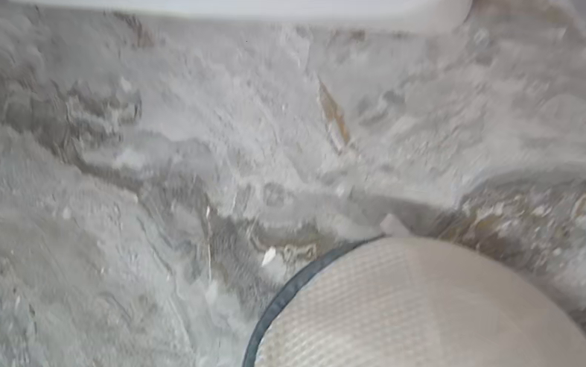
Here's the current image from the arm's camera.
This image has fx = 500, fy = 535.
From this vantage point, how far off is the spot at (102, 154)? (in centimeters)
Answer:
44.5
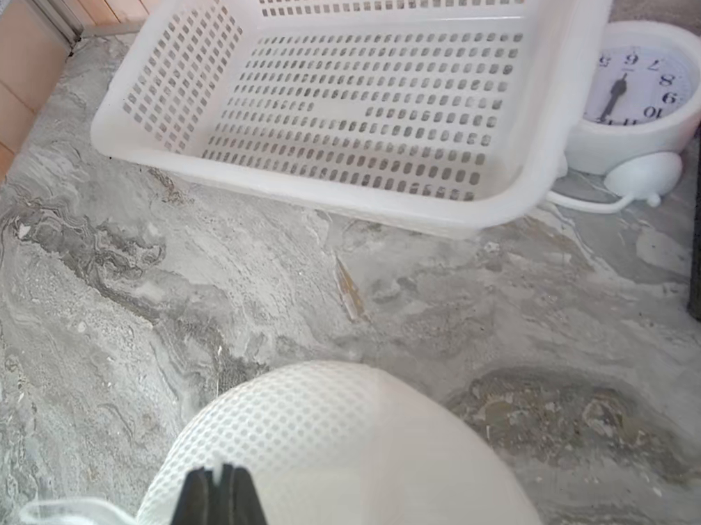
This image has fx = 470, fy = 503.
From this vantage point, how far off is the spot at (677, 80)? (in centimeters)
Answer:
34.9
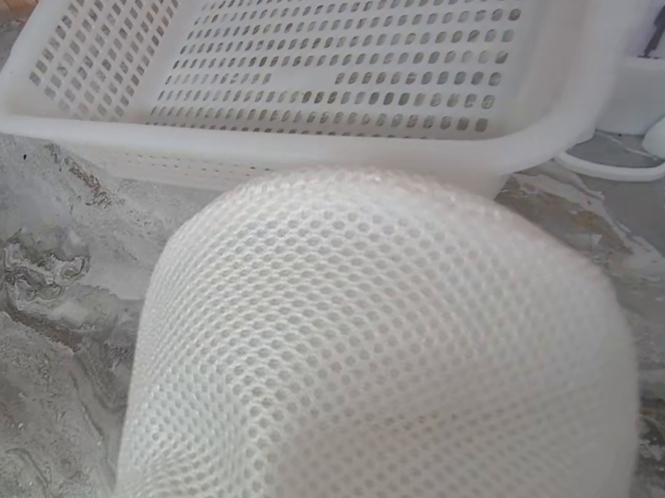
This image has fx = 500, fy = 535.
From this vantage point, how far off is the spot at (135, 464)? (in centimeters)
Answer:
12.7
